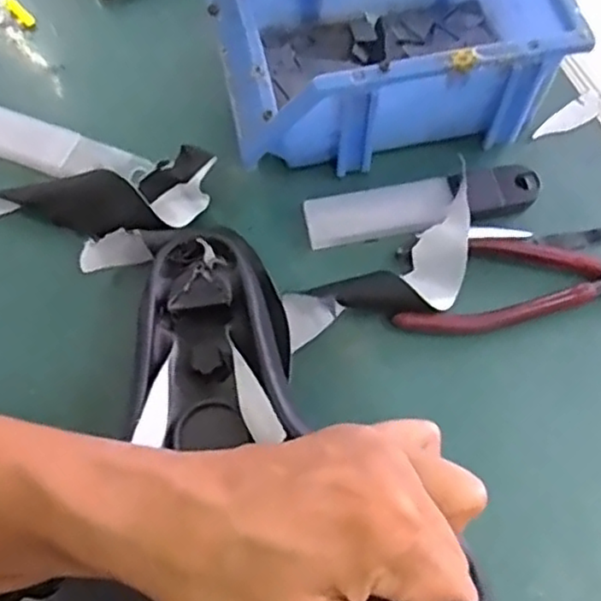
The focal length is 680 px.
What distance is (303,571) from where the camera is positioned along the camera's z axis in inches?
7.27

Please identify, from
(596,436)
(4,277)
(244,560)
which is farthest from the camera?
(4,277)

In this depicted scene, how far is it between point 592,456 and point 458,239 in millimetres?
127

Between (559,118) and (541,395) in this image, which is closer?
(541,395)

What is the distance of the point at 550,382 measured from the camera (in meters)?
0.340

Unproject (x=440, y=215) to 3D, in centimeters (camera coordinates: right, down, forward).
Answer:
(7.5, -4.6, 35.8)

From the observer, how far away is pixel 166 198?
371 millimetres

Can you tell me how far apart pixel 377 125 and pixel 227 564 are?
23.8 cm

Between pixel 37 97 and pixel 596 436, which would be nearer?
pixel 596 436

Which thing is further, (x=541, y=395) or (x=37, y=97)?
(x=37, y=97)

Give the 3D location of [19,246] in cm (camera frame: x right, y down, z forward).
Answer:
(-14.8, -2.9, 36.9)

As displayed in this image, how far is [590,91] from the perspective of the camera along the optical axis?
39.7 cm

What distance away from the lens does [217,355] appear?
0.303 m

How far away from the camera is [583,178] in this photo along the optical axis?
1.240ft

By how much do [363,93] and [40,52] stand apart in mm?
219

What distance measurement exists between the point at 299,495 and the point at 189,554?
0.110ft

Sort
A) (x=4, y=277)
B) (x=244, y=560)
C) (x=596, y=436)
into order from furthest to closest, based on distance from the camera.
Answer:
(x=4, y=277)
(x=596, y=436)
(x=244, y=560)

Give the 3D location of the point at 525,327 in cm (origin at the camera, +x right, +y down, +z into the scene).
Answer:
(11.8, 1.4, 34.8)

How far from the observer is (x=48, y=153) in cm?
37.4

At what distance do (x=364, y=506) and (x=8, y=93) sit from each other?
0.345 meters

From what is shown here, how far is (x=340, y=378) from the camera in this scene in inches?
13.24

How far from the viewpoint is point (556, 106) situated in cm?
39.5

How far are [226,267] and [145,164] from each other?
0.104 m
